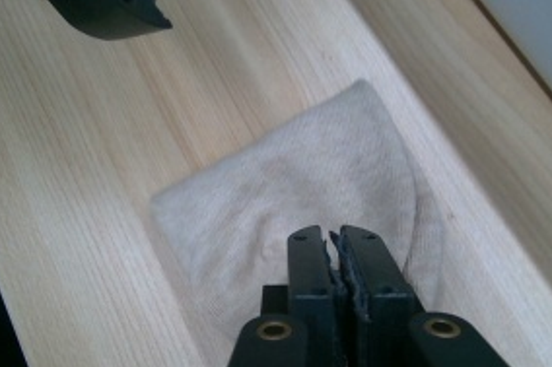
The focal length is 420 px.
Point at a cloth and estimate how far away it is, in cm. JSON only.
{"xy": [327, 173], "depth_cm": 15.6}
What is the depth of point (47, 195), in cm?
16.3
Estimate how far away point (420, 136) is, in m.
0.164
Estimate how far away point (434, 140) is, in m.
0.163
